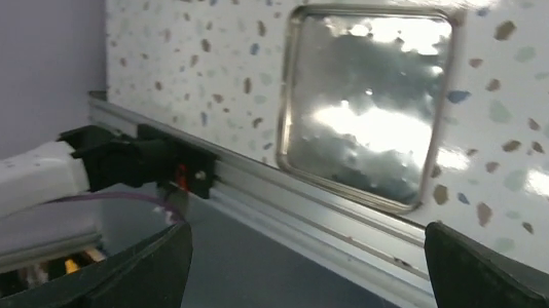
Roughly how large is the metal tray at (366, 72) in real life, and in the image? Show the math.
Real size ≈ 18.8 cm
Opposite edges: (349, 197), (374, 9)
Size in pixels = √((374 − 349)² + (197 − 9)²) = 190 px
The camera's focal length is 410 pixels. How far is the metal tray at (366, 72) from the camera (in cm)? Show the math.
Distance from the camera = focal length × real size ÷ size in pixels = 410 × 18.8 ÷ 190 = 40.6 cm
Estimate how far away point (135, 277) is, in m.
0.10
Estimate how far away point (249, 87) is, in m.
0.51
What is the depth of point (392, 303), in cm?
41.8
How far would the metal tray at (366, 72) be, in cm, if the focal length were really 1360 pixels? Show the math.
Distance from the camera = focal length × real size ÷ size in pixels = 1360 × 18.8 ÷ 190 = 134.6 cm
